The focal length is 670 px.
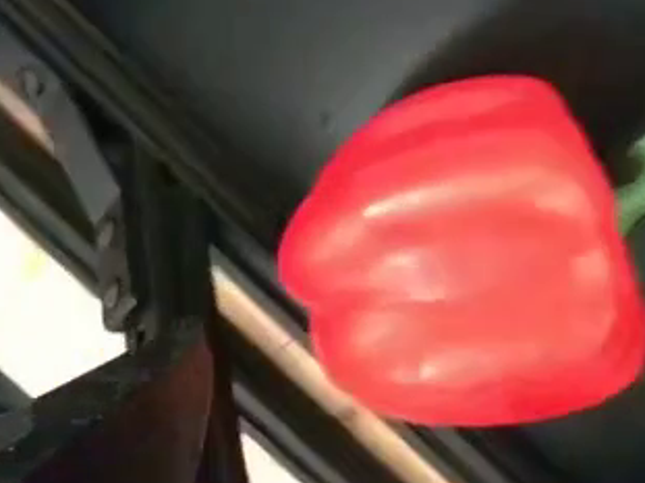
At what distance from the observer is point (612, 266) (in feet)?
0.40

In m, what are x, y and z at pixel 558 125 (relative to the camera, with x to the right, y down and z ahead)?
(0.047, -0.023, 0.130)

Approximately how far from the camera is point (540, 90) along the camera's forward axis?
0.466 ft

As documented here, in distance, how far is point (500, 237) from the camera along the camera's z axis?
0.12 meters

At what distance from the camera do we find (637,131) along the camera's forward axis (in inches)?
6.53

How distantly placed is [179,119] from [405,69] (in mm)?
77

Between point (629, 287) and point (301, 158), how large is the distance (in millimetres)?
111

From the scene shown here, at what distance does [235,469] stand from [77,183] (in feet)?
0.33

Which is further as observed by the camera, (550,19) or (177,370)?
(550,19)

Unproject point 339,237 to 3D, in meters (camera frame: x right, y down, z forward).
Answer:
(0.004, -0.001, 0.136)

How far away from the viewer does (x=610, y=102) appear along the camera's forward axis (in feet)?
0.54

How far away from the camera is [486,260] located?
12.4 centimetres

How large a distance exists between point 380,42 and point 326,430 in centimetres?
13.7

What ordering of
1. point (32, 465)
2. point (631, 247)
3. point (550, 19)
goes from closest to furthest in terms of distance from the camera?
point (32, 465)
point (550, 19)
point (631, 247)

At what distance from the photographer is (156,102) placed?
0.22 metres

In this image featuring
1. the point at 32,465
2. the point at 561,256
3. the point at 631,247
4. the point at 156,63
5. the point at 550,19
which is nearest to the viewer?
the point at 32,465

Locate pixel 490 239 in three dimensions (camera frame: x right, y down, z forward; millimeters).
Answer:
(32, 0, 124)

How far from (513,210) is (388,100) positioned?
0.07m

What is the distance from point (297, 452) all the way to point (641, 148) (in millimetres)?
161

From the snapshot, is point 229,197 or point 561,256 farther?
point 229,197

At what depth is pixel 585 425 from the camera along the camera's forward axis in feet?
0.71

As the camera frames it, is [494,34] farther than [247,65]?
No

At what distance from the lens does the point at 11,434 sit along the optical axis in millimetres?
70
